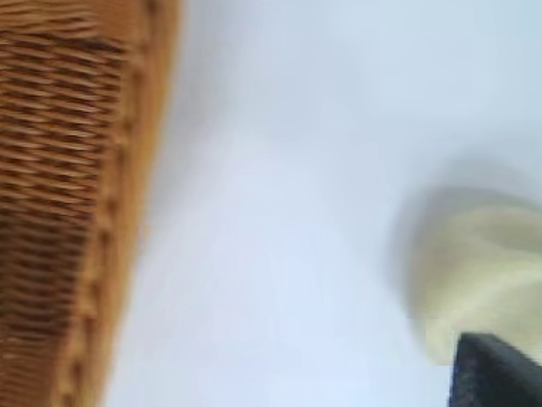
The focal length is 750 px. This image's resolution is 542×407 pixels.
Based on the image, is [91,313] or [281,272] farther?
[281,272]

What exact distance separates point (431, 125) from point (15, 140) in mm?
166

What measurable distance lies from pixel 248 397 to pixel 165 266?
0.061 m

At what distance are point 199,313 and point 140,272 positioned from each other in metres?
0.029

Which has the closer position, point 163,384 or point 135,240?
point 135,240

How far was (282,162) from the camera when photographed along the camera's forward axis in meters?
0.295

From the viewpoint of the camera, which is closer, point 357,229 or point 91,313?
point 91,313

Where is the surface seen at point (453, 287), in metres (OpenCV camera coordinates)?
(0.059, 0.027, 0.257)

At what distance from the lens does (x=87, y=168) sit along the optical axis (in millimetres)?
301

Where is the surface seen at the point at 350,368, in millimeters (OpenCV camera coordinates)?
(30, 62, 293)

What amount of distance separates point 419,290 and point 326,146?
6.3 cm

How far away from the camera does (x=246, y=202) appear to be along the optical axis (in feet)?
0.979

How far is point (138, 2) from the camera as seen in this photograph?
0.215m

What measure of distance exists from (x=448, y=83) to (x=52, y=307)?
17.9 centimetres

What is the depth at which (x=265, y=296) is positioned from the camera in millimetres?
298

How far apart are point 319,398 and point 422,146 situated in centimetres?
10.4

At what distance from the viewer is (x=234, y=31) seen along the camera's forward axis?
298 mm

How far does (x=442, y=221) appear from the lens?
0.286 metres

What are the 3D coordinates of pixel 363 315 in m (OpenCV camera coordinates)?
(0.035, 0.042, 0.292)

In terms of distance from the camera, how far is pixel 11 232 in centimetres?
30.6

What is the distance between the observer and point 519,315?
0.855 feet
